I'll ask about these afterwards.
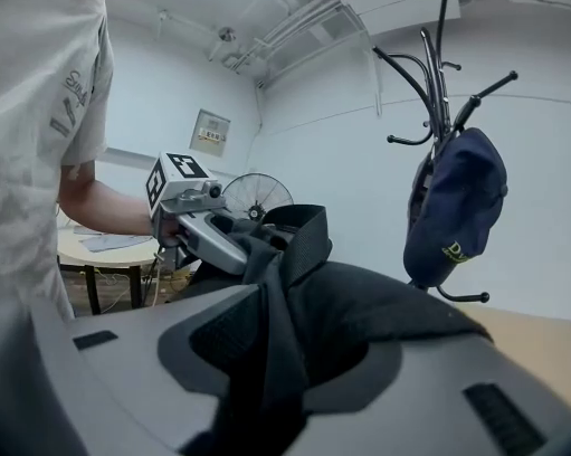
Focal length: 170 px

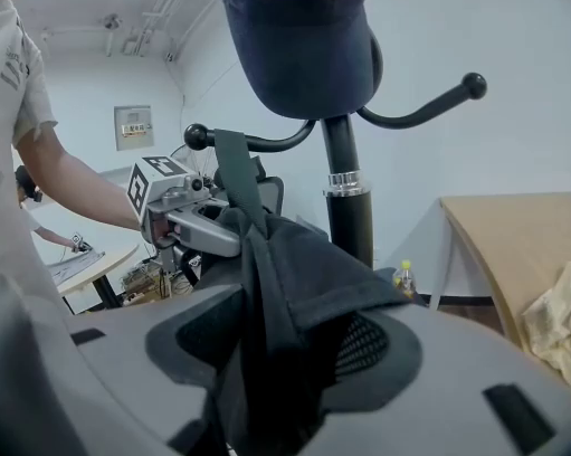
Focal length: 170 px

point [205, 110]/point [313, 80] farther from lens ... Point [205, 110]
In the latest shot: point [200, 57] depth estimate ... 1.3 m
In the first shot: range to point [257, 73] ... 1.9 m
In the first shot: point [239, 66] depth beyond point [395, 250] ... 0.6 m
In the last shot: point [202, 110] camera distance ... 1.6 m
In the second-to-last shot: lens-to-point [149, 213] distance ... 0.2 m
